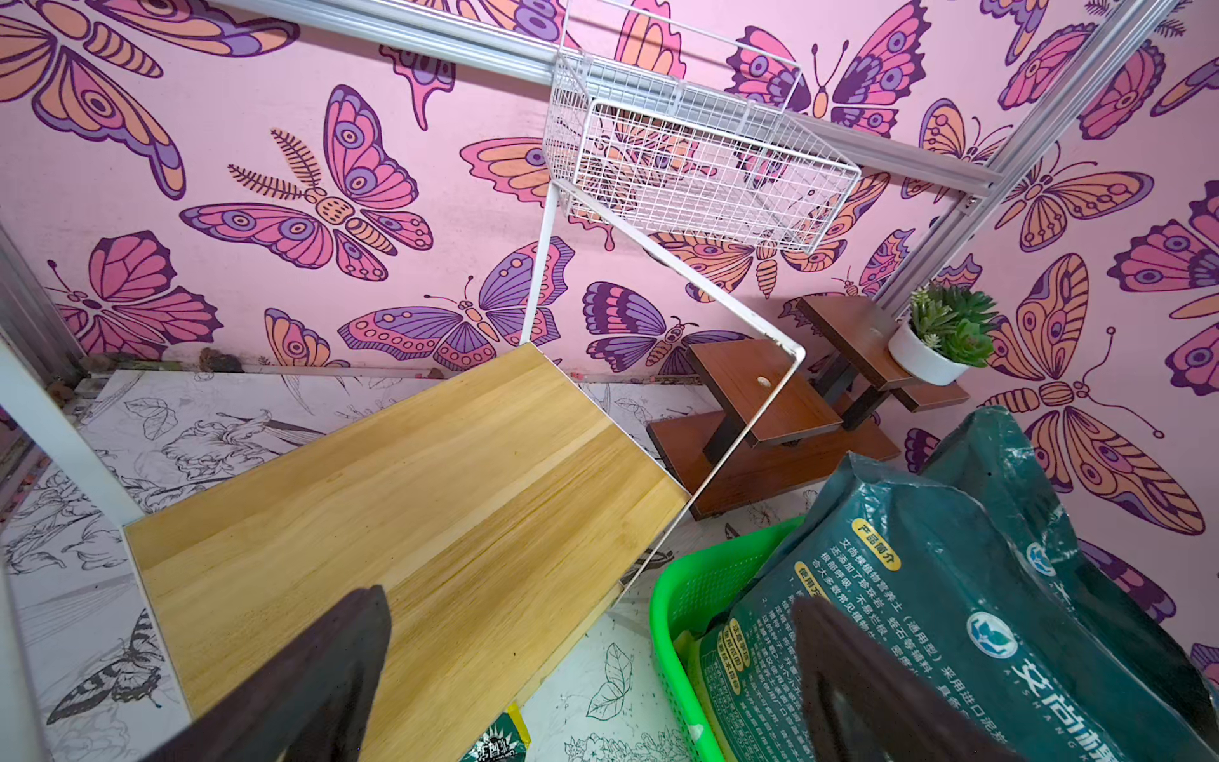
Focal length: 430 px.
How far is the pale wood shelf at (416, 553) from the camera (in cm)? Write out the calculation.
Physical size ≈ 19.4 cm
Edges: (356, 422), (492, 719)
Size in pixels = √((492 − 356)² + (719 − 422)²) = 327 px
Depth = focal length × physical size ÷ size in pixels = 430 × 19.4 ÷ 327 = 25.5 cm
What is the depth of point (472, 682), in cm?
22.2
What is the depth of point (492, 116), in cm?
44.0
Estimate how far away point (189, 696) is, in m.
0.189
